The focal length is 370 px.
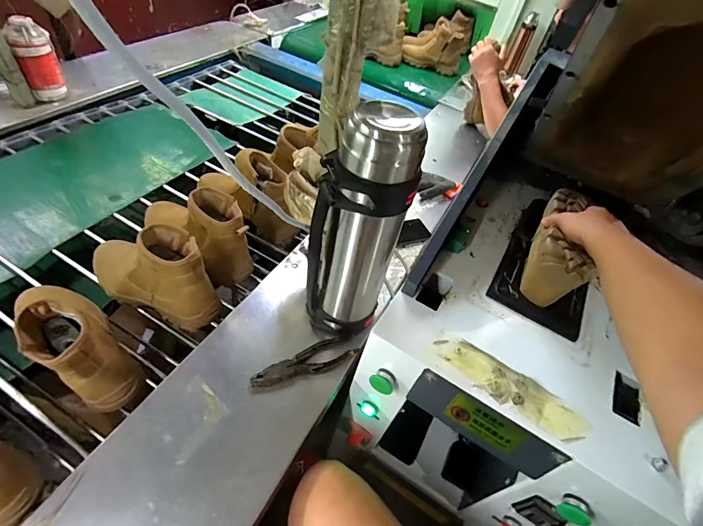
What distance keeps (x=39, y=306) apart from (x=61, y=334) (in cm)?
5.3

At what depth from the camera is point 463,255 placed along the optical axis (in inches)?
26.80

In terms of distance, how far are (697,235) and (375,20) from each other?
852mm

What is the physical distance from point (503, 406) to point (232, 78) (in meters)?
1.56

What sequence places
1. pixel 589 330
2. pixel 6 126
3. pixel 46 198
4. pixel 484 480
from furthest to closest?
pixel 6 126 → pixel 46 198 → pixel 484 480 → pixel 589 330

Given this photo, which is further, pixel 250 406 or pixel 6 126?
pixel 6 126

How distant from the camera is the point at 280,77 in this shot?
1.59m

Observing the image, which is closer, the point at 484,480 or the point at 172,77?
the point at 484,480

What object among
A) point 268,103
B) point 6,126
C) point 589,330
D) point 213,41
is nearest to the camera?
point 589,330

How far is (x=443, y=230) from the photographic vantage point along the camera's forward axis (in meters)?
0.60

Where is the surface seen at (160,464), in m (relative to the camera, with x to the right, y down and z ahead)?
(-0.266, 0.280, 0.512)

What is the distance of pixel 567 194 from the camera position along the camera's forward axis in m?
0.68

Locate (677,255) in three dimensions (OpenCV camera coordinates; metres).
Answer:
(0.682, -0.015, 0.773)

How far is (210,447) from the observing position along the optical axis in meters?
0.54

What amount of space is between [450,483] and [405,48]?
1.84 m

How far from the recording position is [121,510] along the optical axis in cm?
47.1

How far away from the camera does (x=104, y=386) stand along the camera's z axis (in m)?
0.53

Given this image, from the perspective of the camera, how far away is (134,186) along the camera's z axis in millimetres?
948

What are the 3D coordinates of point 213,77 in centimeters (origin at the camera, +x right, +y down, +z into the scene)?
(-55.6, -74.6, 148.2)

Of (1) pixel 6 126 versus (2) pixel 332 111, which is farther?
(1) pixel 6 126

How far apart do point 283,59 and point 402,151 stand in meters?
1.42

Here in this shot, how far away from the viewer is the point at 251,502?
1.636ft

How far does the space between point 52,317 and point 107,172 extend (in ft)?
1.98
